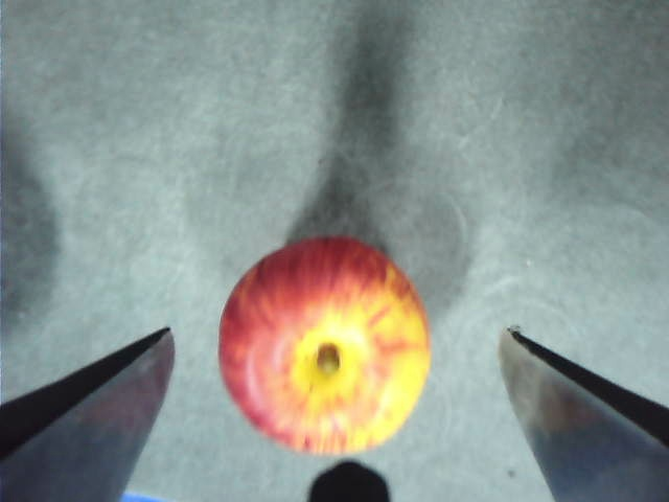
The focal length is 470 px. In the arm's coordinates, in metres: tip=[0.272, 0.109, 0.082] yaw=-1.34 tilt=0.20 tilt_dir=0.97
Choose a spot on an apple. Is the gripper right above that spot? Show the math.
Apple: at (325, 343)
Going straight down, the gripper lands at: (347, 324)
Offset right in the picture ≈ -0.007 m
Offset up in the picture ≈ -0.008 m
Picture right, in the arm's axes = (cos(yaw), sin(yaw)) = (cos(-1.34), sin(-1.34)) = (0.229, -0.973)
Picture up, in the arm's axes = (-sin(yaw), cos(yaw)) = (0.973, 0.229)
Move = offset right × picture right + offset up × picture up = -0.007 × (0.229, -0.973) + (-0.008) × (0.973, 0.229) = (-0.009, 0.005) m
New position = tip + move = (0.272, 0.109) + (-0.009, 0.005) = (0.263, 0.114) m
Distance to move = √((-0.009)² + 0.005²) = 0.010 m
Lined up (within 0.02 m)? 0.010 < 0.02, so yes
